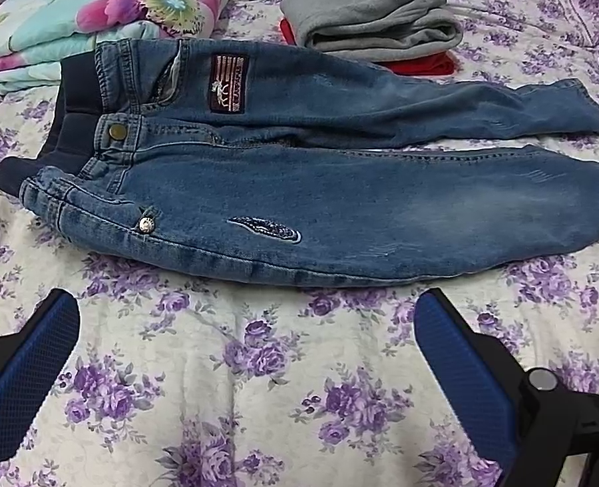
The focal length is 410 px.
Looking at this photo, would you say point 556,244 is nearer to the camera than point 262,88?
yes

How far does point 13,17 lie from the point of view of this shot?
roughly 44 centimeters

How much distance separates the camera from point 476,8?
roughly 62 centimeters

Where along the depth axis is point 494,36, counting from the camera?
roughly 59 centimeters

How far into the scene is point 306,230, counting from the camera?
roughly 30 centimeters

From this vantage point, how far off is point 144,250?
roughly 24 centimeters

